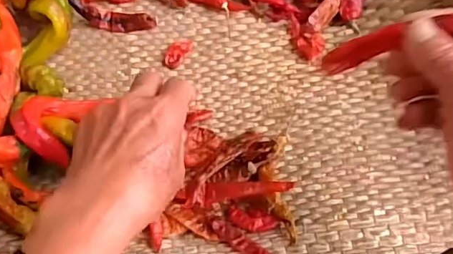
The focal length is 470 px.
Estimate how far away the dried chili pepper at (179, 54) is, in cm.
45.6
